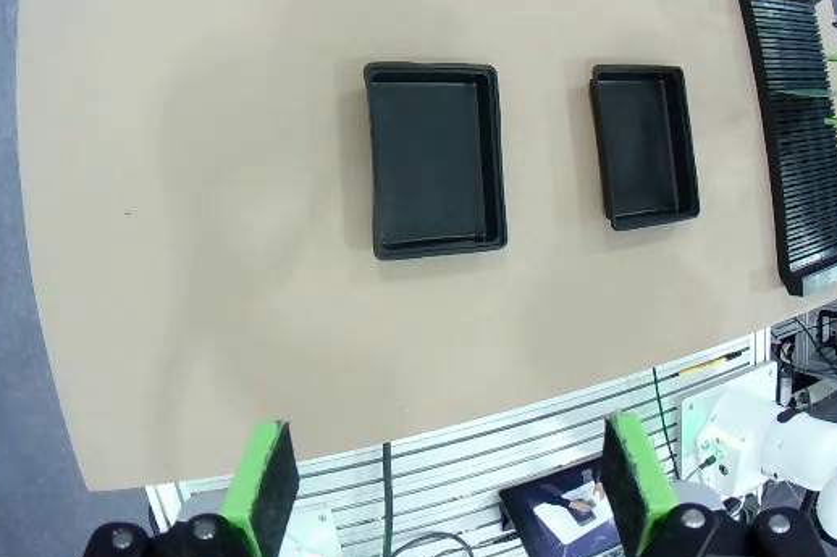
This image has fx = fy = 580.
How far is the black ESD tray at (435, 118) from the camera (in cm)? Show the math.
True span: about 19.0 cm
Edges: (431, 65), (440, 254)
Span in pixels = sqrt((440 - 431)^2 + (254 - 65)^2) = 189 px
Depth = focal length * true span / span in pixels = 580 * 19.0 / 189 = 58.3 cm
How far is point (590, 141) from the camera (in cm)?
65.1
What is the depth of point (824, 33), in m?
0.79
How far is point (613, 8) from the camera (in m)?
0.65
